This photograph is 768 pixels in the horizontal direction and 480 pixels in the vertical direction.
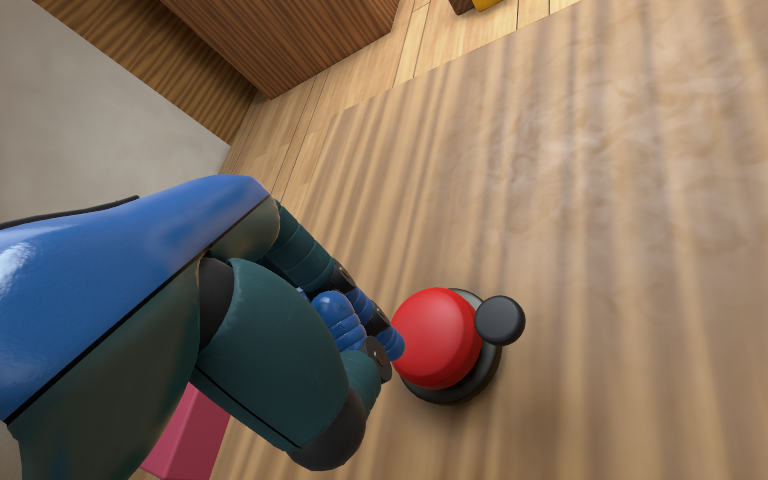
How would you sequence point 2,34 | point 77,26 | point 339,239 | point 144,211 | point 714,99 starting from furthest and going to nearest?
point 77,26 > point 2,34 > point 339,239 > point 714,99 > point 144,211

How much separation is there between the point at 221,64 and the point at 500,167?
3622 millimetres

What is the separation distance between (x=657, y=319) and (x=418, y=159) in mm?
340

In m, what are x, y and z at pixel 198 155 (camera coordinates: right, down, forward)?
(-1.484, -0.676, 3.097)

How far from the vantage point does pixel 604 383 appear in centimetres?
28.4

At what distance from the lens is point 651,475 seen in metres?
0.246

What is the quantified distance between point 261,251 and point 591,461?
27.9 cm

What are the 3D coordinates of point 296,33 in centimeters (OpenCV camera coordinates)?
(-59.8, -141.2, 264.8)

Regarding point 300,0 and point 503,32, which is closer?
point 503,32

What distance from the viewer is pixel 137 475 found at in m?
1.869

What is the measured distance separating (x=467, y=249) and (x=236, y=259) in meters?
0.348

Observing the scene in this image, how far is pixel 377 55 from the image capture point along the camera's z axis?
2.468 meters

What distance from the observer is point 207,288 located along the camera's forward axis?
0.078m

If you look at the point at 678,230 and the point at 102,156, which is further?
the point at 102,156

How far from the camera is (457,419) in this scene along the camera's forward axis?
335 mm

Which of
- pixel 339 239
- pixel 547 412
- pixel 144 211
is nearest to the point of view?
pixel 144 211

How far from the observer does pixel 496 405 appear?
32.1cm

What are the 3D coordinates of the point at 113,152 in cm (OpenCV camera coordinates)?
(-183.2, -59.3, 262.2)

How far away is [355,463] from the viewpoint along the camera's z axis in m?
0.373

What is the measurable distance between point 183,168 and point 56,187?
808 millimetres

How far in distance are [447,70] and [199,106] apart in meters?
3.137

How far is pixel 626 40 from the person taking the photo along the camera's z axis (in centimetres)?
41.9
